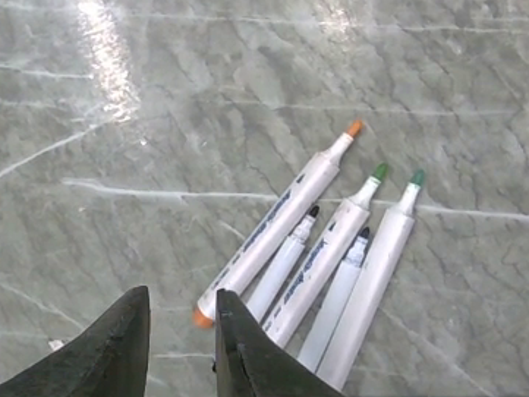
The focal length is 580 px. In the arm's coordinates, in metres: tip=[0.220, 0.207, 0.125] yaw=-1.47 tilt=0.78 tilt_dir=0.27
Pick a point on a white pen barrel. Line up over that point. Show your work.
White pen barrel: pixel (396, 227)
Going straight down, the gripper lands at: (232, 245)
Offset right in the picture: about 0.069 m
Offset up in the picture: about 0.010 m
Picture right, in the arm's axes = (cos(yaw), sin(yaw)) = (cos(-1.47), sin(-1.47)) = (0.101, -0.995)
Picture up, in the arm's axes = (-sin(yaw), cos(yaw)) = (0.995, 0.101)
Move = offset right * picture right + offset up * picture up = 0.069 * (0.101, -0.995) + 0.010 * (0.995, 0.101) = (0.017, -0.068) m
New position = tip + move = (0.220, 0.207) + (0.017, -0.068) = (0.237, 0.139) m
Distance to move = sqrt(0.017^2 + (-0.068)^2) = 0.070 m
Lined up before the move (within 0.02 m)? 0.070 >= 0.02, so no
